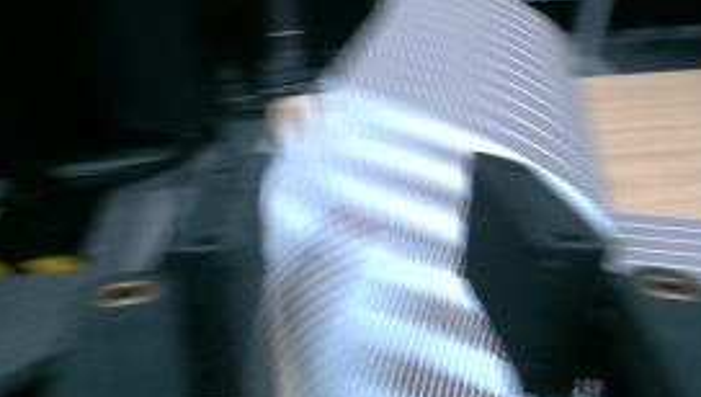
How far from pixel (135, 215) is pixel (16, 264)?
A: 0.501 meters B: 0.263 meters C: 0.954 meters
B
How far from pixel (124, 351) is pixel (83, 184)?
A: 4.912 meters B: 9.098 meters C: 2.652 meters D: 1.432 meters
D
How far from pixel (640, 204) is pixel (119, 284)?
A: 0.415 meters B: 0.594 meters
A
